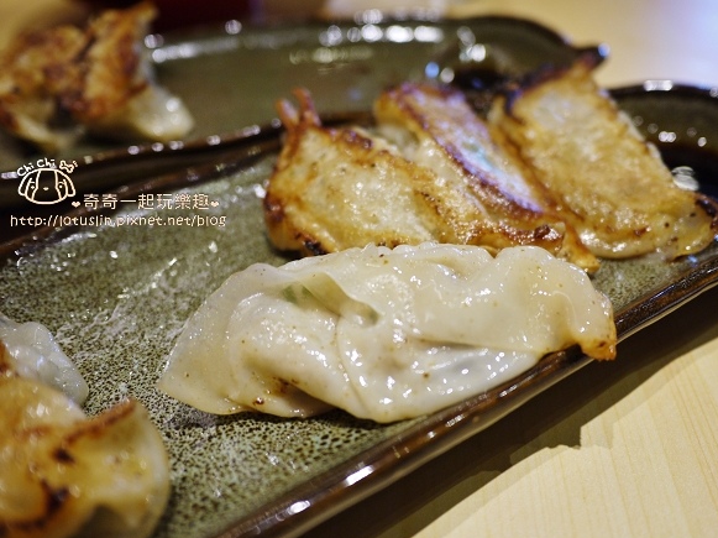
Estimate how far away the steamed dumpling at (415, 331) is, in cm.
13.6
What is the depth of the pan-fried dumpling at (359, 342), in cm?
13.6
